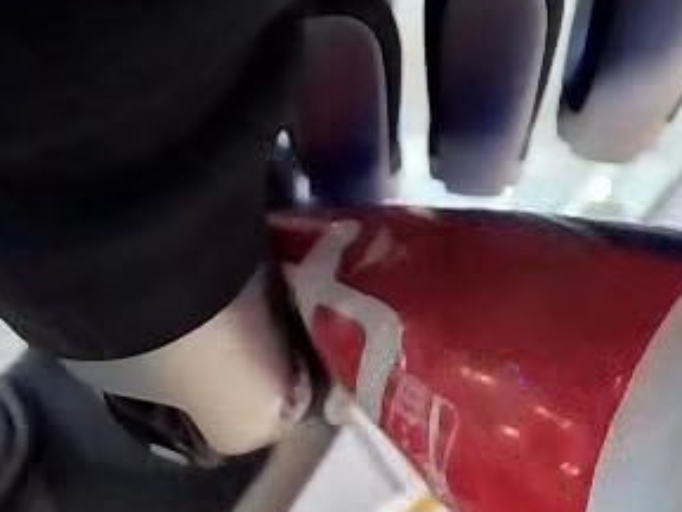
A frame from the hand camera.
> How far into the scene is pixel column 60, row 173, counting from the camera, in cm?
6.7 cm
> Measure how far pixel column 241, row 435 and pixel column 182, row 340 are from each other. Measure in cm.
2.7 cm
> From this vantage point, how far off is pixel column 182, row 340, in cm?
10.0 cm
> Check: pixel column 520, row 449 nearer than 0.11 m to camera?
yes
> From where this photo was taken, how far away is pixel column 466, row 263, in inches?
3.5 in
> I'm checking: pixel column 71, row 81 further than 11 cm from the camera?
no
